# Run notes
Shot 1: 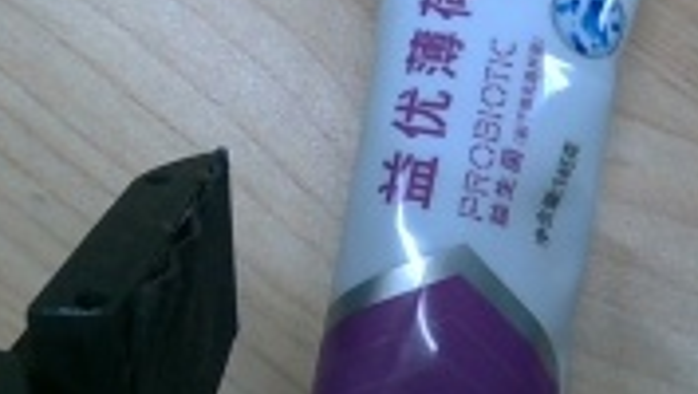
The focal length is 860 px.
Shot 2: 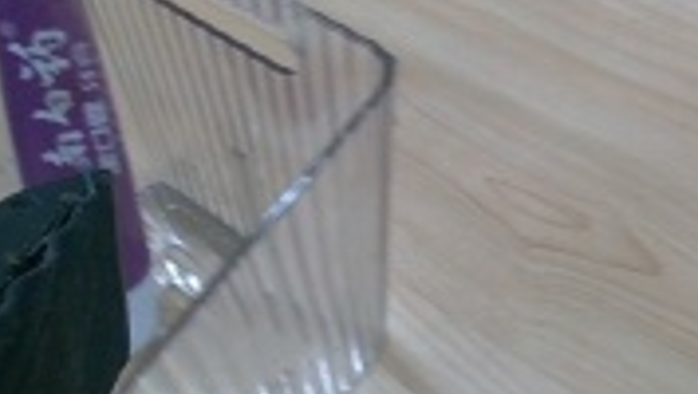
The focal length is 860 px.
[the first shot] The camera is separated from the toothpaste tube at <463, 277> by 0.118 m.
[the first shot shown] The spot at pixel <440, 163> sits 0.122 m from the camera.
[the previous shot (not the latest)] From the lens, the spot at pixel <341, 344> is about 0.118 m away.
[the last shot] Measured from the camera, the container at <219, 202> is 0.263 m away.
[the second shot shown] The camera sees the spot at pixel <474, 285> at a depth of 0.260 m.
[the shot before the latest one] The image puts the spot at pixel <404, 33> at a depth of 0.130 m.
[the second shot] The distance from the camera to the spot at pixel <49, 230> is 0.082 m.
